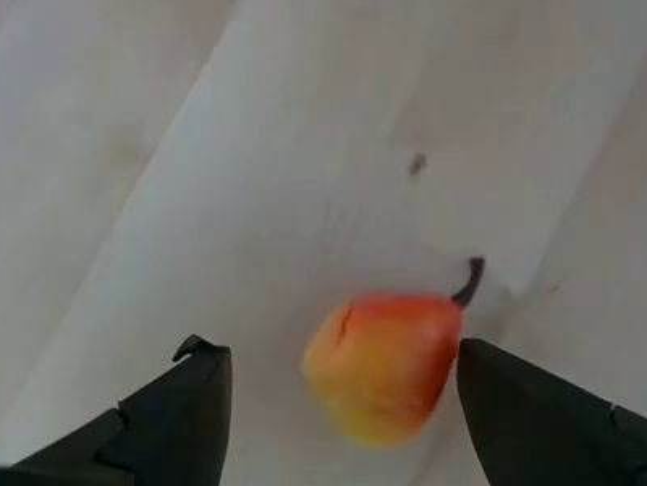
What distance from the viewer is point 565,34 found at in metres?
0.130

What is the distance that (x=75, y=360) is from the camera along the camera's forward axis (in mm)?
116

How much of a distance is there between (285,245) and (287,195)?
12 millimetres

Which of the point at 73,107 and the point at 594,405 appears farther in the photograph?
the point at 73,107

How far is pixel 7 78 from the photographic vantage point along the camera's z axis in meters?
0.119

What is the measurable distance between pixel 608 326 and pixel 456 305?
0.038 m

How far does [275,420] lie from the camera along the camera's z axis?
4.66 inches

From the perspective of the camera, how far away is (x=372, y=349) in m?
0.104

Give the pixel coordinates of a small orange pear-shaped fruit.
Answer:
(384, 366)

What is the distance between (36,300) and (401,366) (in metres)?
0.083

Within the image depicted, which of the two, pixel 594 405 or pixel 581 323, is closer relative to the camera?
pixel 594 405

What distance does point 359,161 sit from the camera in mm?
124

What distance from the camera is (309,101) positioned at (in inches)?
4.89

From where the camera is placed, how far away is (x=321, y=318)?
12.1cm

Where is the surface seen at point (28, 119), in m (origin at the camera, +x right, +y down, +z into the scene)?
(-0.069, -0.029, 0.119)

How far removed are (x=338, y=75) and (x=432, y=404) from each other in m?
0.077

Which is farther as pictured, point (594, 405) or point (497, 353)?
point (497, 353)

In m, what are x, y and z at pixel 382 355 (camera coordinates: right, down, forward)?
(0.012, 0.022, 0.104)
